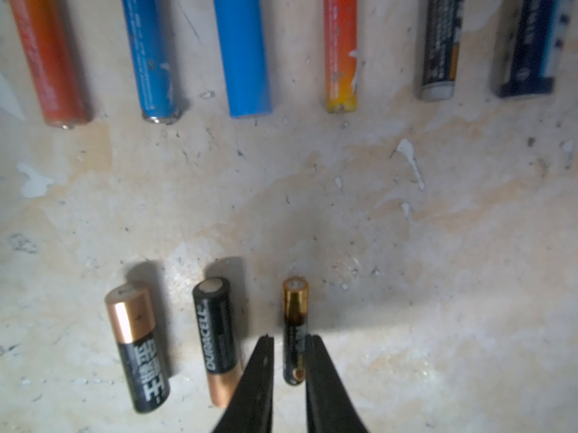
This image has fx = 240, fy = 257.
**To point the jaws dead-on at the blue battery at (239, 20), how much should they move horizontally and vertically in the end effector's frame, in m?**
0.012 left, then 0.102 up

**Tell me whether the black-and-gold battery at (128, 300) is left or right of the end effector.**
left

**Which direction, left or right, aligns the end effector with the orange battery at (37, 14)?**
left

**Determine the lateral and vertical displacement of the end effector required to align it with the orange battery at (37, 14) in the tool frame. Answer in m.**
0.067 left, then 0.103 up

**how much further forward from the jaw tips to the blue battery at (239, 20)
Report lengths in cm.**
2.0

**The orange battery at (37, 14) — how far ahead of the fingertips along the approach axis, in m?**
0.019

